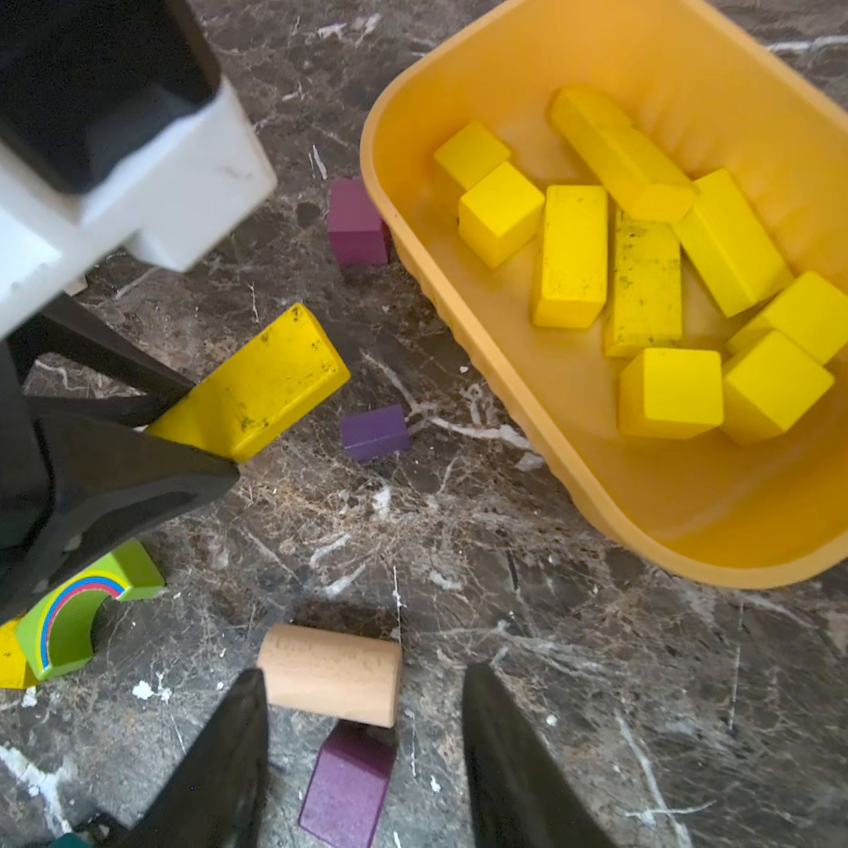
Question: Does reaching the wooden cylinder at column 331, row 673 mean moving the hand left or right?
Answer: left

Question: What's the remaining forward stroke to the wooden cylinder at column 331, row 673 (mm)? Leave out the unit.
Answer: 70

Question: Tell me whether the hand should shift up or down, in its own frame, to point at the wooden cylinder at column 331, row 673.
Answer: down

